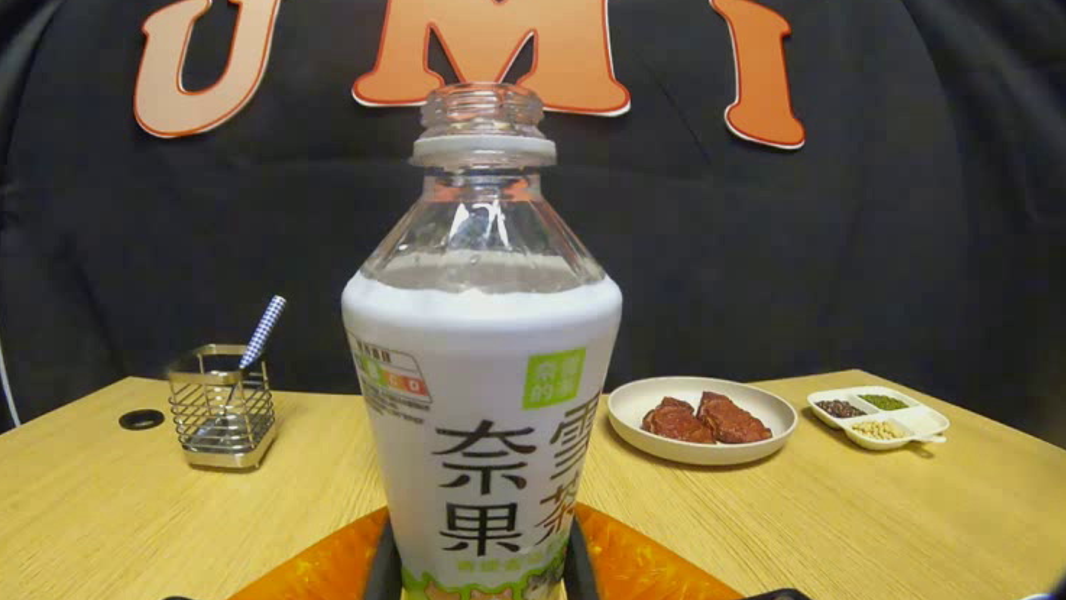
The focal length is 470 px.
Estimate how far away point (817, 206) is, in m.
0.579
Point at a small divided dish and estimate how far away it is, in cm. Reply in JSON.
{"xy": [884, 395], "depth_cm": 43.1}
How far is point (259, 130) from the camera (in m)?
0.523
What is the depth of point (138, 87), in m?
0.503
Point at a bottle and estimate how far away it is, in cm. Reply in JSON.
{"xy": [479, 297], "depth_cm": 7.8}
